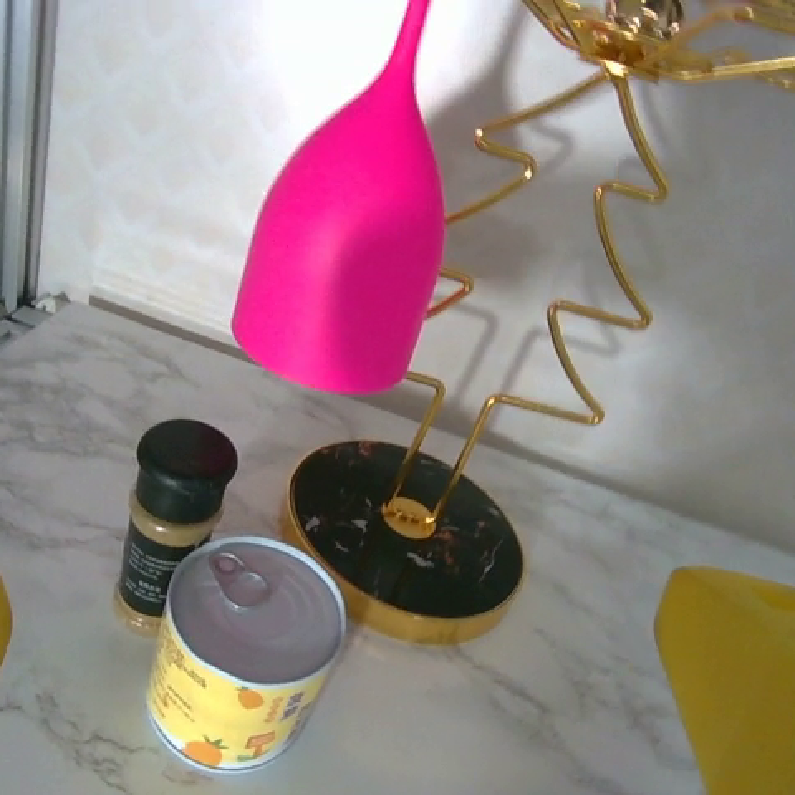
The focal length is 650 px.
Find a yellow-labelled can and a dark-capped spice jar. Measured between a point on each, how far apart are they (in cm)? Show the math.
Yellow-labelled can: at (245, 655), depth: about 24.6 cm
Dark-capped spice jar: at (176, 517), depth: about 26.3 cm
Difference across the image: about 5.8 cm
Depth difference = 26.3 - 24.6 = 1.7 cm
Total distance = sqrt(difference across the image^2 + depth difference^2) = sqrt(5.8^2 + 1.7^2) = 6.0 cm
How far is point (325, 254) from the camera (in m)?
0.25
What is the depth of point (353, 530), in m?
0.38
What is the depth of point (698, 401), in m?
0.51
